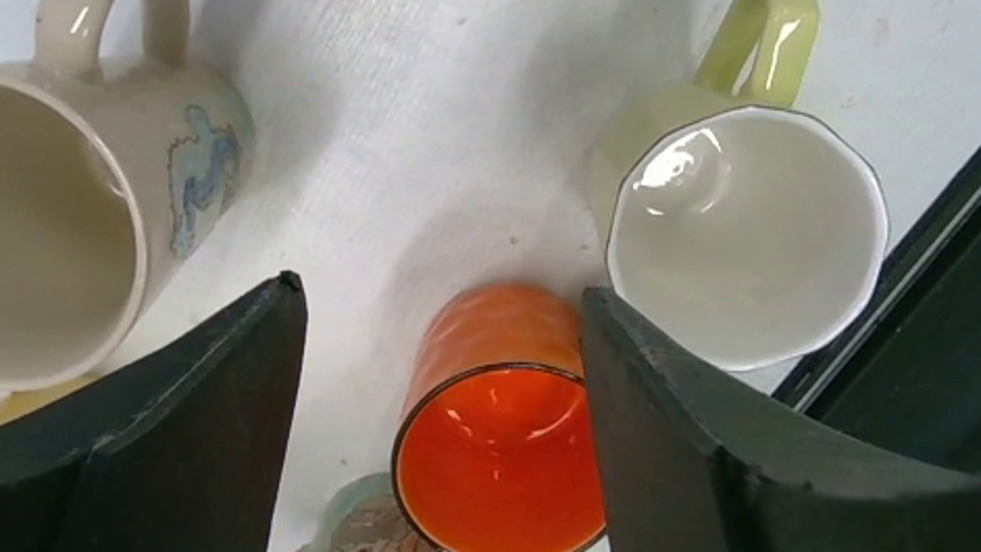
**Question:** If the wrist camera rolled 180 degrees about its lens axis, on which side of the orange mug at (494,467) would the blue drawing appear, left or right?
**Answer:** right

**Question:** If objects are stored in an array ordered by image column, with index 0 at the left, which gets index 0: the blue drawing or the tan mug at (13,207)?
**Answer:** the tan mug

**Question:** If you cropped rows off the bottom of the photo one at a time, which of the orange mug at (494,467) or the tan mug at (13,207) would disappear first?
**Answer:** the orange mug

**Question:** With y measured upward from the image's bottom edge, is the y of the orange mug at (494,467) less than the y of the blue drawing?
**Answer:** yes

**Question:** Gripper shoves the tan mug at (13,207) sideways, camera view: which way does it go, left or right?
**Answer:** left

